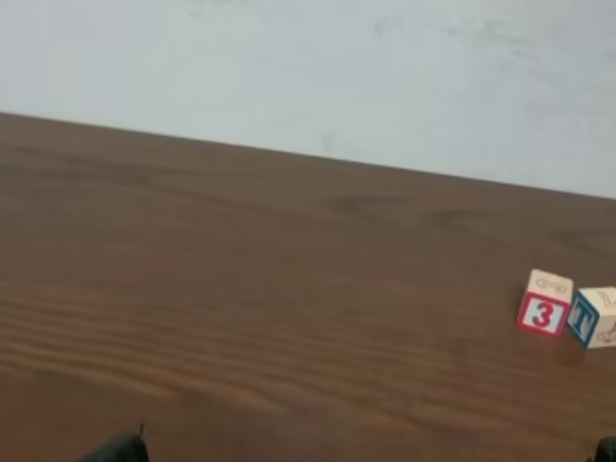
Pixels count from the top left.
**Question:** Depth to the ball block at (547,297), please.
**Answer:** The depth of the ball block at (547,297) is 39.0cm.

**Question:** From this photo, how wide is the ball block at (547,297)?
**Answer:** The true width of the ball block at (547,297) is 3.0cm.

